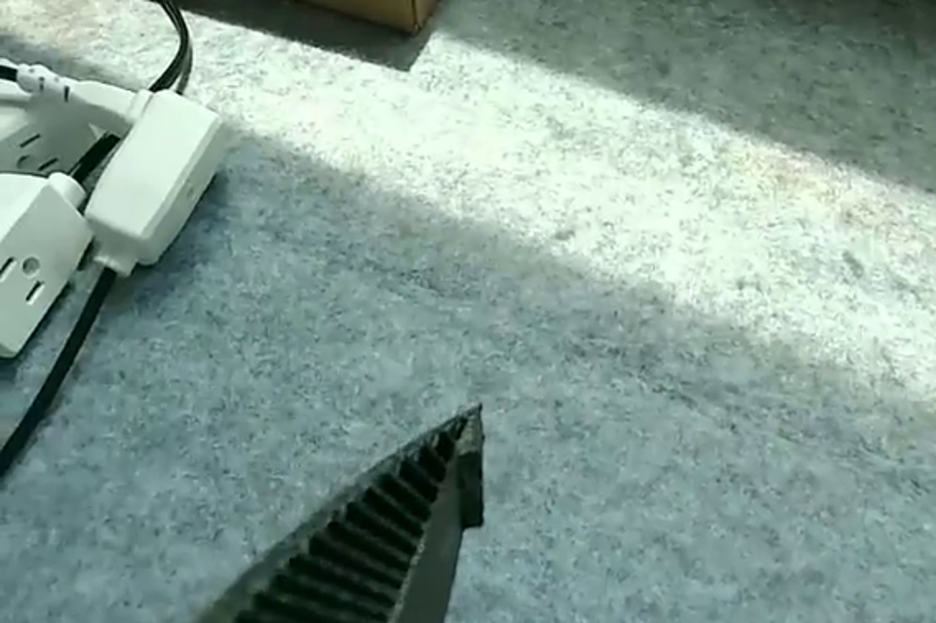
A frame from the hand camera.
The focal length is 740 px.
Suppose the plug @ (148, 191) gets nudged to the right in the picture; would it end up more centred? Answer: yes
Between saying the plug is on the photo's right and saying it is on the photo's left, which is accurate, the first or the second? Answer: the second
